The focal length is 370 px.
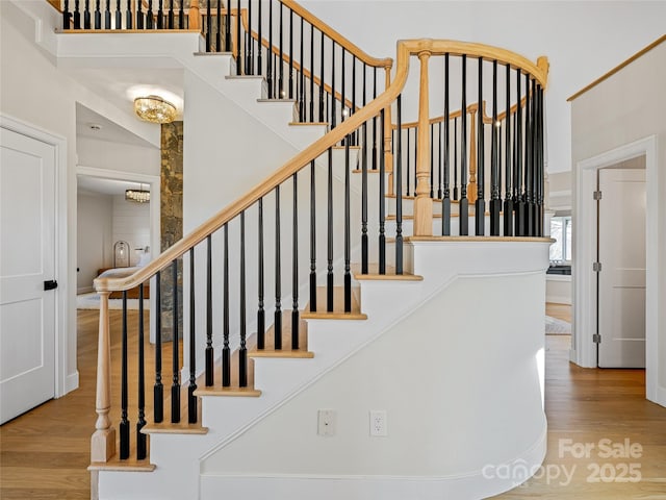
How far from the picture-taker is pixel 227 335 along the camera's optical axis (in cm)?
180

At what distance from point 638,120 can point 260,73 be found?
123 inches

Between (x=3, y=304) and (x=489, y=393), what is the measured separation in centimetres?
311

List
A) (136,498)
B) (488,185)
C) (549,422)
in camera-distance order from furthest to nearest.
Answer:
(488,185) → (549,422) → (136,498)

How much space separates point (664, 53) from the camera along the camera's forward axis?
9.04ft

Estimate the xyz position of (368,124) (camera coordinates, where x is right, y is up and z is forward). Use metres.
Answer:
(0.41, 1.43, 4.22)

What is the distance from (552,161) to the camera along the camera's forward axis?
6.45 meters

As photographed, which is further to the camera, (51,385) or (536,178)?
(51,385)

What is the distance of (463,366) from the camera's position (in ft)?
5.82

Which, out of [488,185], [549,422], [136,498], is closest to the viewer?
[136,498]

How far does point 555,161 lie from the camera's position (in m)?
6.42

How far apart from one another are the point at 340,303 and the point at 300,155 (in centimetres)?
82

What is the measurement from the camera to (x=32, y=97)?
2.72 meters

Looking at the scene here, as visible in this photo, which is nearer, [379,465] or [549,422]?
[379,465]

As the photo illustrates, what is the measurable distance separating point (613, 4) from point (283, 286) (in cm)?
578

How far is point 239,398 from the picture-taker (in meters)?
1.77

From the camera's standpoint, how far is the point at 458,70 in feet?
16.8

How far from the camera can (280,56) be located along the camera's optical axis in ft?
9.89

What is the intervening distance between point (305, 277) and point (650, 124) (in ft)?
9.78

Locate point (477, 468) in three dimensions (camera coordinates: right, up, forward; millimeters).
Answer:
(702, -1062, 1807)

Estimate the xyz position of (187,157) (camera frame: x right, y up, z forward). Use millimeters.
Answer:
(-1161, 736, 2965)

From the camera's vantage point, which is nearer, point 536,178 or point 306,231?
point 536,178

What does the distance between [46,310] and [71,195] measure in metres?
0.97
